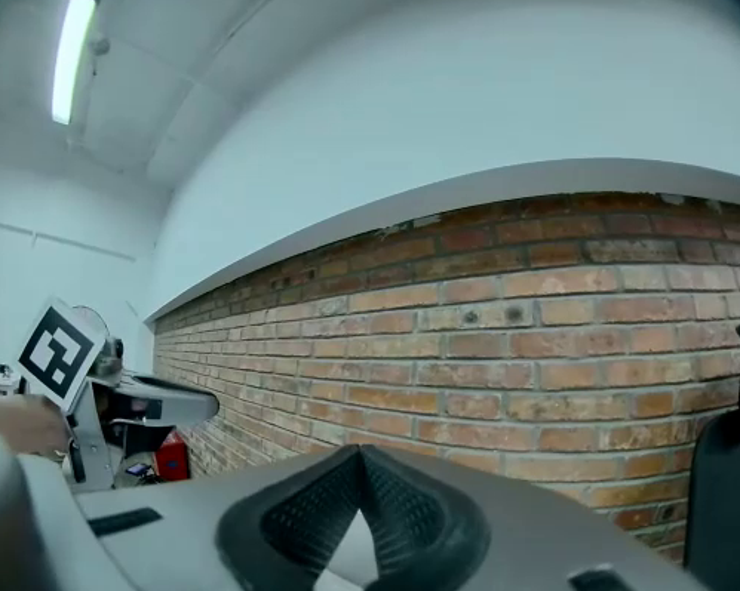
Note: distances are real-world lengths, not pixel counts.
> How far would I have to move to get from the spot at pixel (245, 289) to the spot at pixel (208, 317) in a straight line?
The distance is about 39.4 centimetres.
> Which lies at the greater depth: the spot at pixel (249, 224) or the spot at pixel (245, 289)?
I think the spot at pixel (245, 289).
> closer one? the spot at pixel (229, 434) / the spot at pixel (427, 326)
Closer: the spot at pixel (427, 326)
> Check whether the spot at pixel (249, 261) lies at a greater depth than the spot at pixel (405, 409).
Yes
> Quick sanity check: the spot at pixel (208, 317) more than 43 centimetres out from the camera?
Yes
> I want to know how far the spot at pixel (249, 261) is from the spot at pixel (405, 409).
Estimated: 65.0 centimetres.
